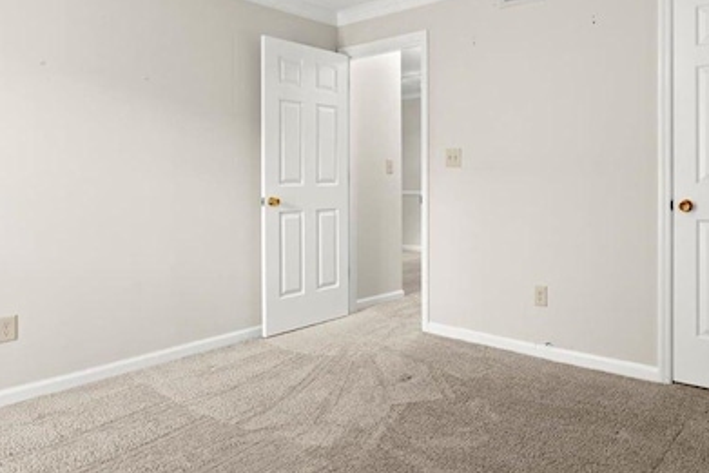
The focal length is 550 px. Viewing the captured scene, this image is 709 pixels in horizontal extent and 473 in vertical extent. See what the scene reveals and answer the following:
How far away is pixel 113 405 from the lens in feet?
9.75

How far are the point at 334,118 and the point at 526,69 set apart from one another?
1.61 meters

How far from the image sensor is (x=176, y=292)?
3669 mm

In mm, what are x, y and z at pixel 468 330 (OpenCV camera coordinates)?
(797, 644, 3758)

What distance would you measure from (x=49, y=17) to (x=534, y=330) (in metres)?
3.24

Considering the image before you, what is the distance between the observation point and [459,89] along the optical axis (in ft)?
12.1

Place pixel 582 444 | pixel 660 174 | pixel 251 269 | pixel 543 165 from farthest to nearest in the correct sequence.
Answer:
pixel 251 269
pixel 543 165
pixel 660 174
pixel 582 444

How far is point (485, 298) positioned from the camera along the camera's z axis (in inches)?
144

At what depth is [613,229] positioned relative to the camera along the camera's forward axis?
118 inches

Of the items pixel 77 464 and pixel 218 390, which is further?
pixel 218 390

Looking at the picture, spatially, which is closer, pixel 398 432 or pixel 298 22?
pixel 398 432

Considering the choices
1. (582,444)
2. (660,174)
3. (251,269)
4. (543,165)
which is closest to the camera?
(582,444)

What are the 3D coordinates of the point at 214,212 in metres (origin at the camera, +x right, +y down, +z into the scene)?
(-0.91, -0.17, 3.84)

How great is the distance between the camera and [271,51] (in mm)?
3867

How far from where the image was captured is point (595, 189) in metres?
3.05

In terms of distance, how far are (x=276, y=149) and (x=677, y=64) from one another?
2590 mm

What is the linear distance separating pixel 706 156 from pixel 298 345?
2732 mm

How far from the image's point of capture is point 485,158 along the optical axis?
11.8 feet

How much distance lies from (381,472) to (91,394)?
1773 millimetres

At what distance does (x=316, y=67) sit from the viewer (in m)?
4.18

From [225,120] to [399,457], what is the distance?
2.54m

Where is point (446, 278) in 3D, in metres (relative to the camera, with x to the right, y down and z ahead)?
(0.67, 0.29, 3.87)

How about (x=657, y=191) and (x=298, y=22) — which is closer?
(x=657, y=191)
